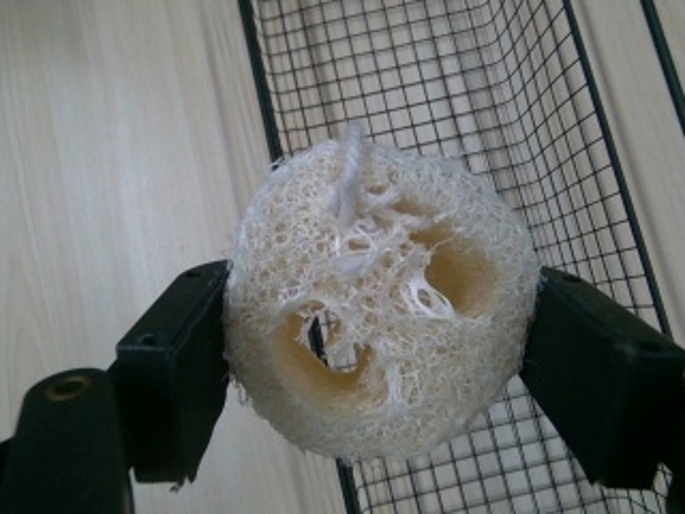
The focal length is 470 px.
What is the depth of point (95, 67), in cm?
29.3
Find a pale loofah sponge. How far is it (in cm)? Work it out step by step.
Position in the image: (384, 245)
Edge pixels: (337, 455), (415, 158)
Size in the image = sqrt((415 - 337)^2 + (455 - 158)^2) = 307 px
True size: about 4.8 cm
Depth = focal length * true size / size in the image = 470 * 4.8 / 307 = 7.3 cm
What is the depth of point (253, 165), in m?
0.284
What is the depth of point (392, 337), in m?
0.072
